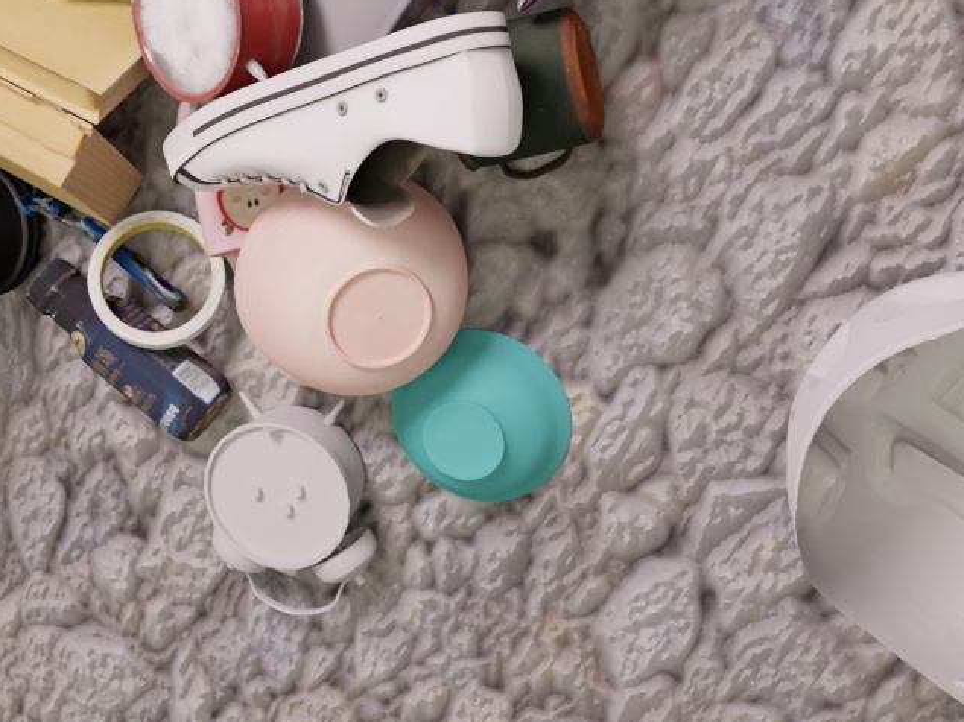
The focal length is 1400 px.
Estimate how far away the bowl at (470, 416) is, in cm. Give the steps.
Opposite edges: (391, 416), (571, 416)
Real span across the view ≈ 11.7 cm
Span in pixels = 571 - 391 = 180 px
Depth = focal length · real span / span in pixels = 1400 · 11.7 / 180 = 91.0 cm
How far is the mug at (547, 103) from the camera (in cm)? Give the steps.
Opposite edges: (534, 14), (532, 177)
Real span across the view ≈ 9.8 cm
Span in pixels = √((534 - 532)² + (177 - 14)²) = 163 px
Depth = focal length · real span / span in pixels = 1400 · 9.8 / 163 = 84.2 cm
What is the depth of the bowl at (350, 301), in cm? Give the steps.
Opposite edges: (233, 288), (469, 288)
Real span across the view ≈ 14.6 cm
Span in pixels = 469 - 233 = 236 px
Depth = focal length · real span / span in pixels = 1400 · 14.6 / 236 = 86.6 cm
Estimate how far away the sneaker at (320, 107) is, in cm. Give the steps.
Opposite edges: (169, 172), (518, 73)
Real span across the view ≈ 20.9 cm
Span in pixels = √((518 - 169)² + (172 - 73)²) = 363 px
Depth = focal length · real span / span in pixels = 1400 · 20.9 / 363 = 80.6 cm
